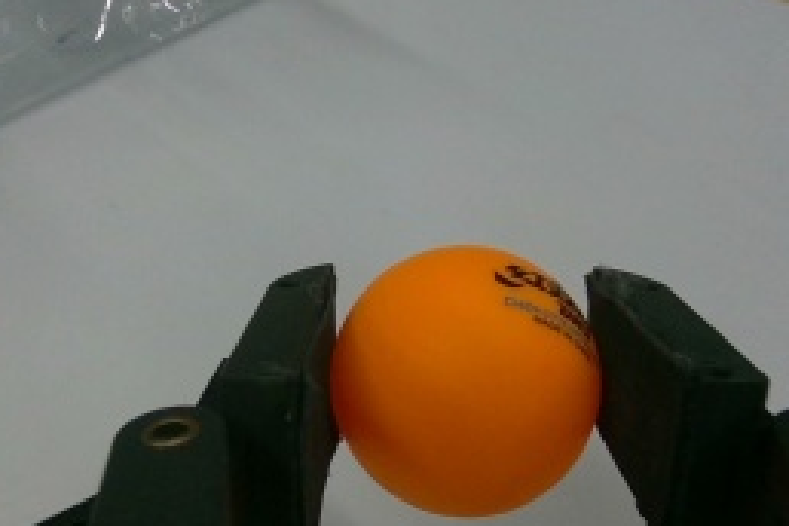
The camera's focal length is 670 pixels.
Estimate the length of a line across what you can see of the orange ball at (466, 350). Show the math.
Physical size ~ 3.6 cm
Edges: (466, 246), (466, 515)
Size in pixels = 515 - 246 = 269 px
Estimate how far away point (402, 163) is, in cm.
24.1
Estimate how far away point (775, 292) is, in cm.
20.9
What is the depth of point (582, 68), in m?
0.282
